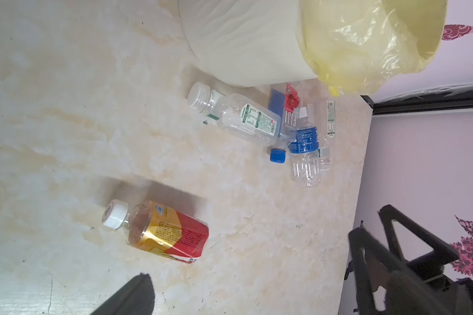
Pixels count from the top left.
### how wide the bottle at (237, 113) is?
about 5.8 cm

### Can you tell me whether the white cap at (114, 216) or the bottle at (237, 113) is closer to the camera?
the white cap

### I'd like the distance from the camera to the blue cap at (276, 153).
about 48.7 cm

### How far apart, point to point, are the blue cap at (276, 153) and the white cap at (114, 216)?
about 28.7 cm

